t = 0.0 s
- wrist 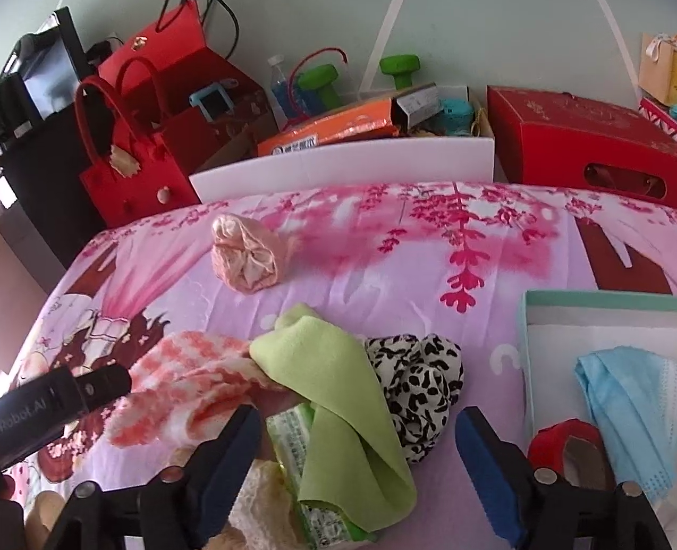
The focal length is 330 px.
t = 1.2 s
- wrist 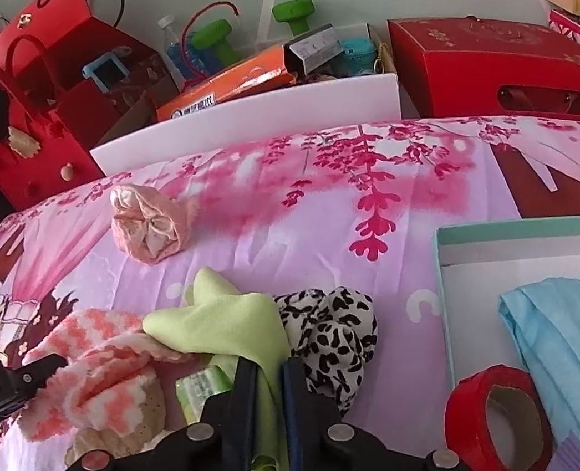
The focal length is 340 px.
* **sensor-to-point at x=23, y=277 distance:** 30.1 centimetres
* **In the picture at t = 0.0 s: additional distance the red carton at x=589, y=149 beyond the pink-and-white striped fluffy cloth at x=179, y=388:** 16.8 centimetres
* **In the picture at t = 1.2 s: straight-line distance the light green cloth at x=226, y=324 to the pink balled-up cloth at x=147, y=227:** 14.7 centimetres
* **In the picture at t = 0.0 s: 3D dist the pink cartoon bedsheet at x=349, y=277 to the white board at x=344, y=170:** 17.7 centimetres
